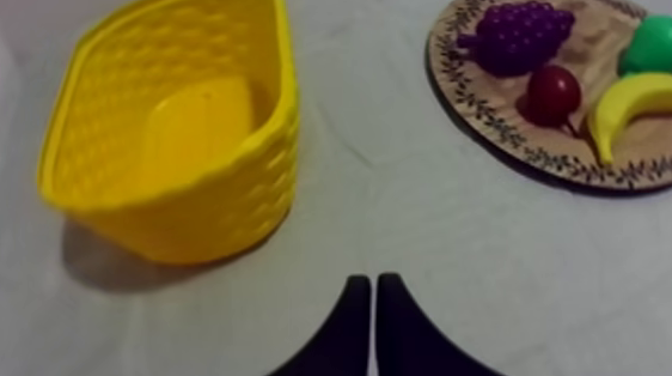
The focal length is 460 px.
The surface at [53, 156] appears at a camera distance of 28.4cm.
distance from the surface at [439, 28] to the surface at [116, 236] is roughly 36.1cm
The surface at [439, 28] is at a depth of 44.9cm.
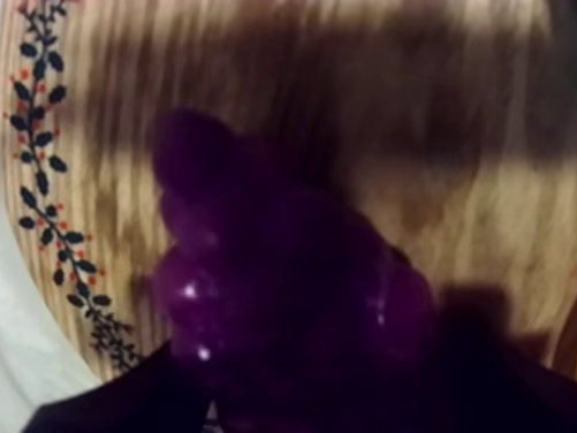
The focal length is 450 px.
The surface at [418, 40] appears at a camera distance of 11.2cm.
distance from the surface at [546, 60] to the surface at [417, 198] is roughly 5.7cm
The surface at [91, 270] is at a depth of 15.5cm.
